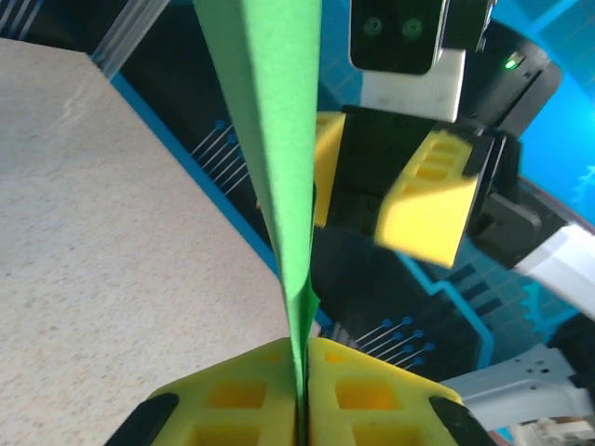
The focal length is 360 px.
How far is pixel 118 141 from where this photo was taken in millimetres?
604

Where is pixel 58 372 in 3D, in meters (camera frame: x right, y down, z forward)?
(-0.220, 0.138, 0.330)

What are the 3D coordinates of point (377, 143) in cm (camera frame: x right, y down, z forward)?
(4.1, -4.1, 18.6)

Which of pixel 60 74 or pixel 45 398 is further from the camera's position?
pixel 60 74

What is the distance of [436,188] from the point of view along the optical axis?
0.121m

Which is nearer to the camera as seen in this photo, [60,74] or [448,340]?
[60,74]

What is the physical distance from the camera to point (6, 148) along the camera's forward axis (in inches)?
17.02

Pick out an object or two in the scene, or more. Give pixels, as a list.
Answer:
- paper (279, 112)

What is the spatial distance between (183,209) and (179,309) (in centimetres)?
20.3

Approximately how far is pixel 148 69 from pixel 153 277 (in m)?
0.483

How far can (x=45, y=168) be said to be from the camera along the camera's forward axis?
457 millimetres

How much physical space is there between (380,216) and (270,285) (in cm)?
58.5

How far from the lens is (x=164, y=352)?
427mm

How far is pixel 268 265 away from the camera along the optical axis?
2.405 ft

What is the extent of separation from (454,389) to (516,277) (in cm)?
35.5

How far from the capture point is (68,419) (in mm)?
315

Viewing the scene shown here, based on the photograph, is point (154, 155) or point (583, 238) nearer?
point (583, 238)

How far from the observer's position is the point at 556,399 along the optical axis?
35.9 cm
